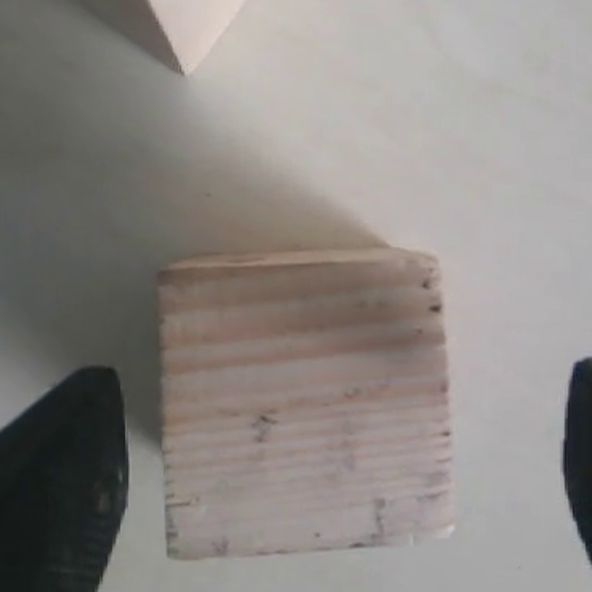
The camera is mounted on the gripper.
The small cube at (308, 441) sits 2 centimetres from the gripper's fingertips.
